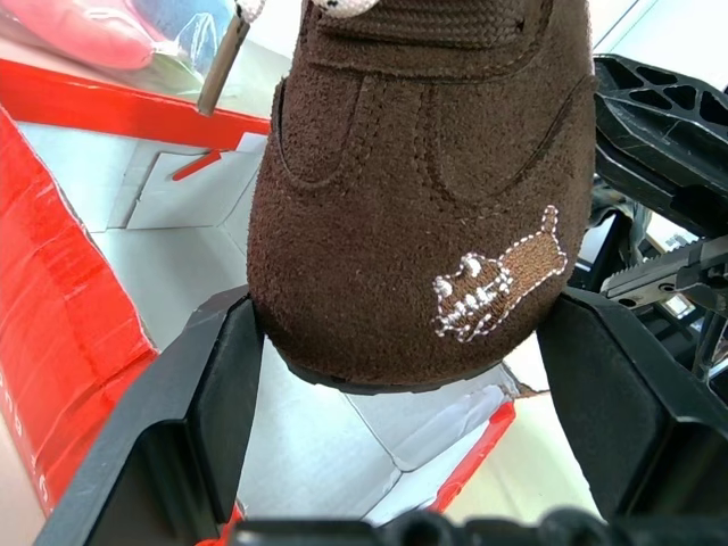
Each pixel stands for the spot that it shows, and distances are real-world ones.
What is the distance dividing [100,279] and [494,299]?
10.8 centimetres

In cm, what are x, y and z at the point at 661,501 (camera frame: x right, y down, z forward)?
(4.4, 3.4, 6.5)

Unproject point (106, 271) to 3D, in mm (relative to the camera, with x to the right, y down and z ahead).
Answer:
(-73, -1, 126)

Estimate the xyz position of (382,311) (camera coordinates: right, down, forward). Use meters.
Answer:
(0.003, 0.006, 0.080)

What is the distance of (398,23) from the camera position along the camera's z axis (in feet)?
0.231

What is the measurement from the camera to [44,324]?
0.127 meters

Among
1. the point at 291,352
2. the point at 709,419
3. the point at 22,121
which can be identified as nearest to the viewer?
the point at 709,419

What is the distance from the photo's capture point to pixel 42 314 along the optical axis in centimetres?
12.8

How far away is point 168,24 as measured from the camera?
334 millimetres

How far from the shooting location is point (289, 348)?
9.0cm

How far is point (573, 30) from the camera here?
75 mm

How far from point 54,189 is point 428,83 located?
12.1cm

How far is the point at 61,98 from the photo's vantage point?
171 mm

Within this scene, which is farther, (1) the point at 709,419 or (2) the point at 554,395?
(2) the point at 554,395

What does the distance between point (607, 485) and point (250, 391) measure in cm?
6.5

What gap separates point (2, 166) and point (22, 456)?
90mm

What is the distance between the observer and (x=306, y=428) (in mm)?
226

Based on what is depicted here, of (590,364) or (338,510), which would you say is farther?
(338,510)

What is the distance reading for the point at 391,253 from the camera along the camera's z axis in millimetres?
77

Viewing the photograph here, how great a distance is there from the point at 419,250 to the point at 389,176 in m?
0.013

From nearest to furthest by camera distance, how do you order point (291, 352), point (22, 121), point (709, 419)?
point (709, 419)
point (291, 352)
point (22, 121)

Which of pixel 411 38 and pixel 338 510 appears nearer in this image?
pixel 411 38

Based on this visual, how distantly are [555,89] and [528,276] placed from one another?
33mm
